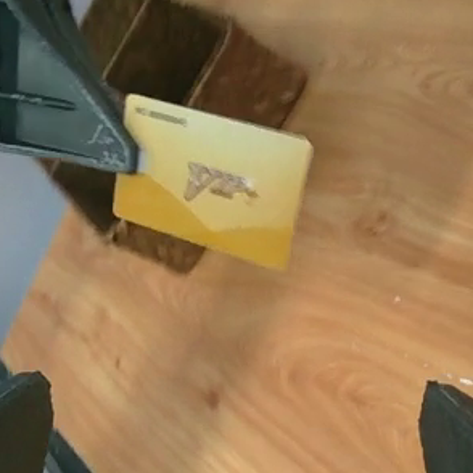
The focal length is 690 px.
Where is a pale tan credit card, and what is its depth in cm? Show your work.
Pixel: (213, 192)
Opposite edges: (191, 242), (223, 117)
Span in the image = sqrt((223 - 191)^2 + (242 - 117)^2) = 129 px
Real span ≈ 5.3 cm
Distance from the camera = focal length * real span / span in the image = 690 * 5.3 / 129 = 28.3 cm
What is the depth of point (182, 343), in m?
0.55
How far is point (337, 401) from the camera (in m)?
0.43
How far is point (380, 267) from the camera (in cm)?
43.2
